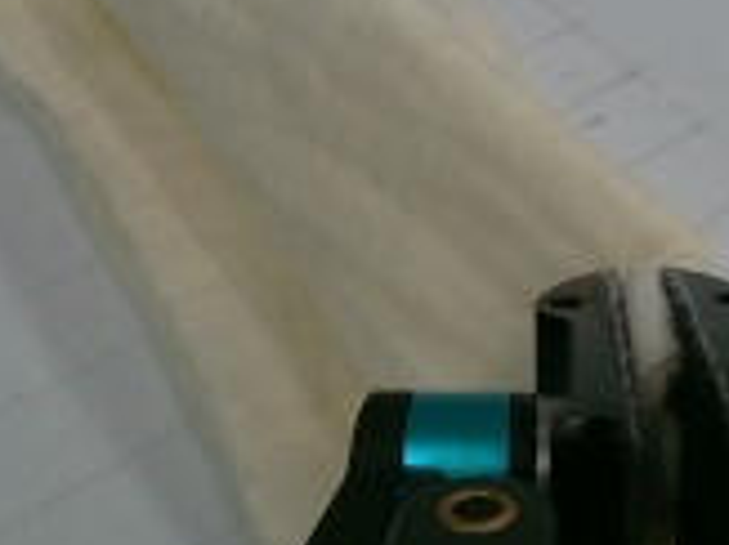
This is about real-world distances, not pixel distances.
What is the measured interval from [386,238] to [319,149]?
0.021m

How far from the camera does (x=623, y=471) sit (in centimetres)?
7.4

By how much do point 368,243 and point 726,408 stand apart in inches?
2.86

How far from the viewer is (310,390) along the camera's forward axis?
14.6cm

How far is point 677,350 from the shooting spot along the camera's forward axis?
0.315ft

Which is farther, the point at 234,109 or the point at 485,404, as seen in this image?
the point at 234,109

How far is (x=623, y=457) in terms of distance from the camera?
2.92 inches

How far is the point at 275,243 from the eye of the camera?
159 mm

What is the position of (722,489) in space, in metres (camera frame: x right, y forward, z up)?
(0.029, 0.075, -0.018)

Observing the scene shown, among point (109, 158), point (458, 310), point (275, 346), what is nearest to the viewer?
point (458, 310)

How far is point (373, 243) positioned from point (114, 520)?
0.055m

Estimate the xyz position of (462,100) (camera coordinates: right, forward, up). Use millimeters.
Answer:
(15, 144, 25)

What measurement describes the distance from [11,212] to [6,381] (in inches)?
1.49

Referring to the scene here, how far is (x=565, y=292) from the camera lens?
0.099 m

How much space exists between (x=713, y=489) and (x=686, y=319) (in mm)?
20

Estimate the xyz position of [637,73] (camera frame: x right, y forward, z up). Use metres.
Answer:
(0.056, 0.196, 0.041)

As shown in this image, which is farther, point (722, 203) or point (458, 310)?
point (722, 203)

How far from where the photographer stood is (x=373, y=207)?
143mm

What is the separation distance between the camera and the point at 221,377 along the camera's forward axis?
153 millimetres

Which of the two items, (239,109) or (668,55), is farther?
(668,55)

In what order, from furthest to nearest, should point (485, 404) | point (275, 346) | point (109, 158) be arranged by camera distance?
1. point (109, 158)
2. point (275, 346)
3. point (485, 404)

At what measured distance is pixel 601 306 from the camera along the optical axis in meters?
0.095

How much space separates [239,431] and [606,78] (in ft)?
0.347
